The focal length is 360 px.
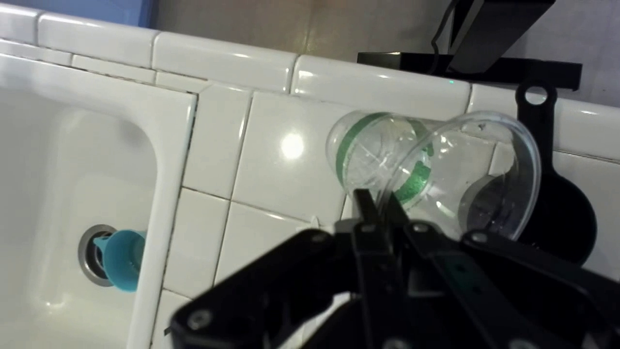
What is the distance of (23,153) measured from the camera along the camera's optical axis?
58.1 centimetres

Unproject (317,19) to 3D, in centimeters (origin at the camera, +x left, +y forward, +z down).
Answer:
(-2.3, 126.7, -55.5)

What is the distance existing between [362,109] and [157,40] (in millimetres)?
226

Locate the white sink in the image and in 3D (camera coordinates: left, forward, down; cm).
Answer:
(169,146), at (14.7, 36.8, -3.0)

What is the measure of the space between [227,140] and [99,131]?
39.3 centimetres

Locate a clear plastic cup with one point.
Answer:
(431, 160)

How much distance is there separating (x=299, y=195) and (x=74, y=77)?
287 mm

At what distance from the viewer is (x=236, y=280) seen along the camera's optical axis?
9.9 cm

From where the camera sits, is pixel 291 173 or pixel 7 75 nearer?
pixel 291 173

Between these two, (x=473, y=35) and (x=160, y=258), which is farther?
(x=473, y=35)

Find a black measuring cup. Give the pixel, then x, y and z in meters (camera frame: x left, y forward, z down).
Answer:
[564,214], at (-0.174, 0.245, 0.027)

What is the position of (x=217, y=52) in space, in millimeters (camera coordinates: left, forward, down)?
(93, 354, -123)

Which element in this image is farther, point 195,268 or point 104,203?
point 104,203

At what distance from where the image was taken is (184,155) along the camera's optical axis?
365 millimetres

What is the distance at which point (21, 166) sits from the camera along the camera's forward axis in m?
0.583

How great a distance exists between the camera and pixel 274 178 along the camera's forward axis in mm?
347

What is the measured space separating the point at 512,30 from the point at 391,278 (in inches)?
29.98

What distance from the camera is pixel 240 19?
133.4 cm

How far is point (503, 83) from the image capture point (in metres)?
1.086

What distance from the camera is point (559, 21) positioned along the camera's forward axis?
3.533 ft

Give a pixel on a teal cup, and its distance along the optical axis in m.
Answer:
(123, 262), 0.556 m
